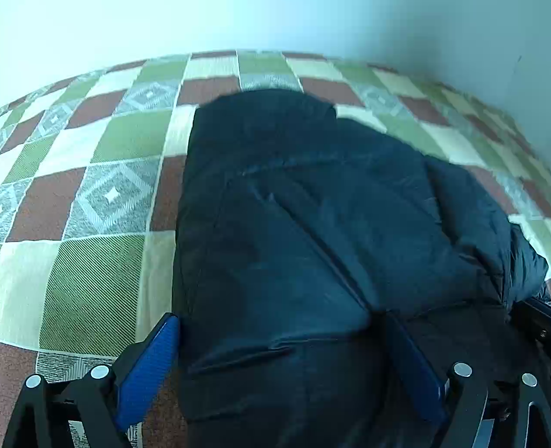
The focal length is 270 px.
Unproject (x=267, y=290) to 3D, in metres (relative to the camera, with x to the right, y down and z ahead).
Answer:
(-0.003, 0.027, 0.106)

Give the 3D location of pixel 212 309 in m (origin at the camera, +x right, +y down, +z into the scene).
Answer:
(-0.026, 0.036, 0.106)

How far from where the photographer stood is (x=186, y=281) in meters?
0.12

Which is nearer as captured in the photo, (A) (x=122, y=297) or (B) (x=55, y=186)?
(A) (x=122, y=297)

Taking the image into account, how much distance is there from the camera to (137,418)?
60 mm

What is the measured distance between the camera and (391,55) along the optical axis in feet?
1.95

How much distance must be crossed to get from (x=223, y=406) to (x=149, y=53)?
2.337 ft

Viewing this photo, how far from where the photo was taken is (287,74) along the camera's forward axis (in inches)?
17.38

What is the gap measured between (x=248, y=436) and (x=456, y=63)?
991mm

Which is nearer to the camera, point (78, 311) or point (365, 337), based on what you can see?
point (365, 337)

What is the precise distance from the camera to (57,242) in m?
0.19

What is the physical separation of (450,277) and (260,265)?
105mm

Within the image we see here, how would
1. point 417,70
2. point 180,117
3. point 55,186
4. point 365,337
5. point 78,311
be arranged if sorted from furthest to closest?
1. point 417,70
2. point 180,117
3. point 55,186
4. point 78,311
5. point 365,337

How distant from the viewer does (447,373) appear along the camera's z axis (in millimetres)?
61

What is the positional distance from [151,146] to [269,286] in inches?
10.06

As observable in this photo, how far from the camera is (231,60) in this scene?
1.542 ft

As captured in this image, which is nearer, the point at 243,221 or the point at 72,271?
the point at 243,221

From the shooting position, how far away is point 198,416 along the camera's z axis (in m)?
0.09

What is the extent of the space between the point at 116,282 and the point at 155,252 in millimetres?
42

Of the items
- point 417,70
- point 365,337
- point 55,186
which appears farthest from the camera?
point 417,70

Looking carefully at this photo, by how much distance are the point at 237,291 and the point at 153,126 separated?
291mm

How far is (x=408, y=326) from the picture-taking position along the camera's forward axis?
0.298 ft

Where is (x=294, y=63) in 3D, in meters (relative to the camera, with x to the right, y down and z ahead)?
(0.038, -0.338, 0.488)
